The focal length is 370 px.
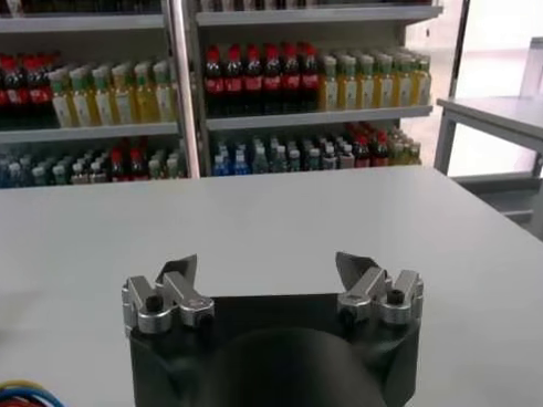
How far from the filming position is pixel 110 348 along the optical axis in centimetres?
28.2

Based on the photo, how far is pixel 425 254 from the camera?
1.256 ft

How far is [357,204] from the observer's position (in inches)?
19.58

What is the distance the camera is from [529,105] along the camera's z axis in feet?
3.643

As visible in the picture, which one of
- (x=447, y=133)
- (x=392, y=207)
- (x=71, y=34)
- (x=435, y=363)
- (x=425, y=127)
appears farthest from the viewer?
(x=425, y=127)

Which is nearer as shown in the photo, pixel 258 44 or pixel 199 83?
pixel 199 83

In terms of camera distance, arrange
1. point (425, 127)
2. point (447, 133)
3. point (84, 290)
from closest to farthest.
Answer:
1. point (84, 290)
2. point (447, 133)
3. point (425, 127)

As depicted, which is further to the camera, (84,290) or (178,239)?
(178,239)

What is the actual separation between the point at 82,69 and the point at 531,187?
2.700m

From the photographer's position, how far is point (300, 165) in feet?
5.044

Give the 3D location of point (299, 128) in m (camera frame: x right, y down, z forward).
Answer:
(0.127, -0.341, 1.685)

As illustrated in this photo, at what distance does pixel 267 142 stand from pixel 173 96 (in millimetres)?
442

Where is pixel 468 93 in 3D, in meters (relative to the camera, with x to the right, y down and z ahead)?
(1.140, -0.637, 2.104)

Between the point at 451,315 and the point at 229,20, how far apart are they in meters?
1.253

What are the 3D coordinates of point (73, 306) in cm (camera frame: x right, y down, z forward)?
(-17.8, 9.3, 32.8)

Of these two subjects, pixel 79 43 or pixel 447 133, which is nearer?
pixel 447 133

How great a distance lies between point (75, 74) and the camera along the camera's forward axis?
130.3 centimetres

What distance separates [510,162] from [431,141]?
0.787 metres

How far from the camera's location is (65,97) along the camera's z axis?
132.0 centimetres

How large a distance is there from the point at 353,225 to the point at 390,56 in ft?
3.871

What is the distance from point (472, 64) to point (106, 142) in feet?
6.433

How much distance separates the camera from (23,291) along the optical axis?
35.1 centimetres

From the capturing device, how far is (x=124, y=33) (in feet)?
5.008
